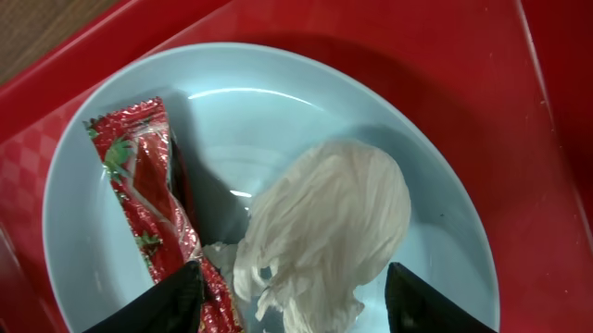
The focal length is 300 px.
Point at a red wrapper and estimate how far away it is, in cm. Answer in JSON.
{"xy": [153, 208], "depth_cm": 12.1}
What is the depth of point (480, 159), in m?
0.10
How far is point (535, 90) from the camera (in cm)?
9.6
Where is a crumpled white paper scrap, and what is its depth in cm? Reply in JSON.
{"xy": [324, 227], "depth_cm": 9.9}
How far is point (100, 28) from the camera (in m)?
0.12
